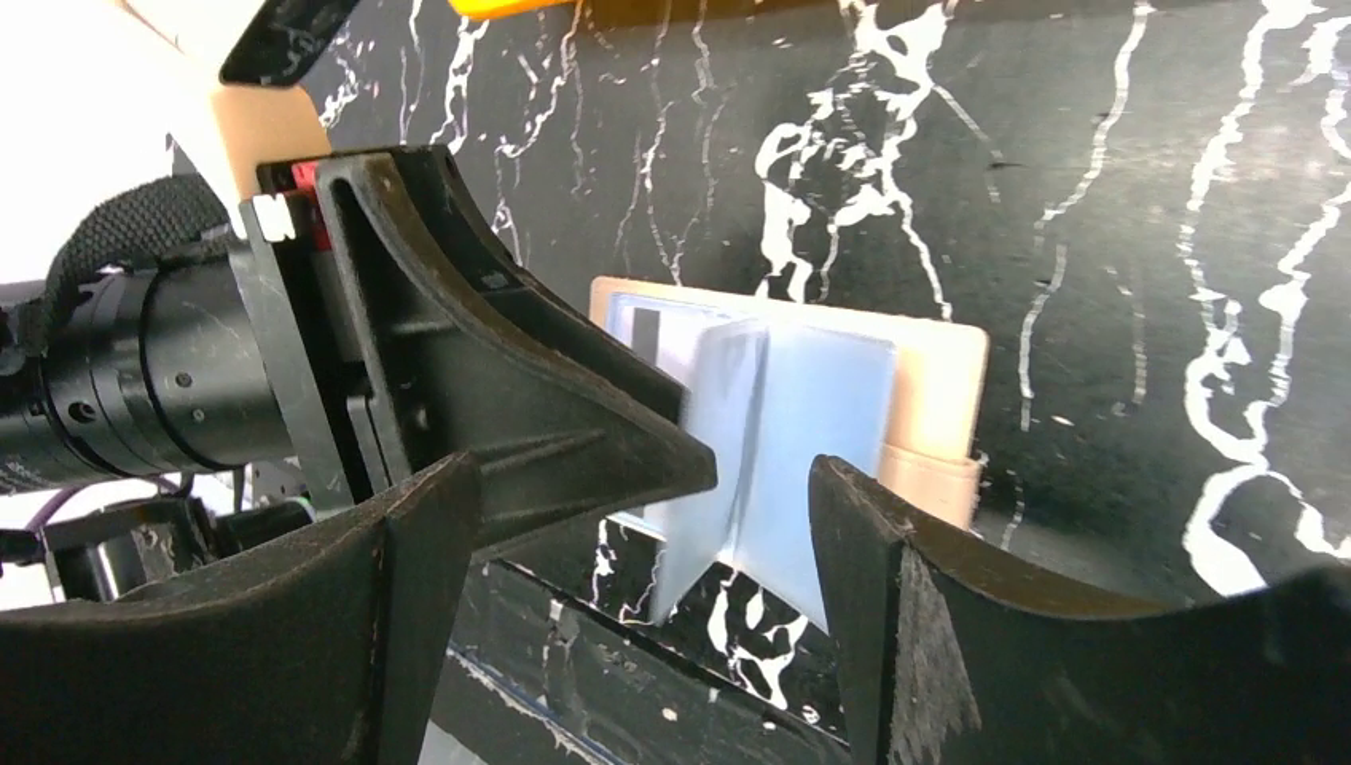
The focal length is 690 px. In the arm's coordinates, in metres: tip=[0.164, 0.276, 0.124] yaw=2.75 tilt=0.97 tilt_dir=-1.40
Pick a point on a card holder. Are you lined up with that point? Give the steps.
Card holder: pixel (829, 383)
Going straight down, the gripper lands at: (840, 417)
Gap right in the image ≈ -0.005 m
Gap up in the image ≈ 0.011 m
Image right, in the arm's axes = (cos(yaw), sin(yaw)) = (cos(2.75), sin(2.75)) = (-0.924, 0.382)
Image up, in the arm's axes = (-sin(yaw), cos(yaw)) = (-0.382, -0.924)
Move = gap right * image right + gap up * image up = -0.005 * (-0.924, 0.382) + 0.011 * (-0.382, -0.924) = (0.000, -0.012) m
Target = tip + move = (0.164, 0.276) + (0.000, -0.012) = (0.164, 0.264) m
Distance to move = sqrt(0.000^2 + (-0.012)^2) = 0.012 m
Lined up (within 0.02 m)? 0.012 < 0.02, so yes
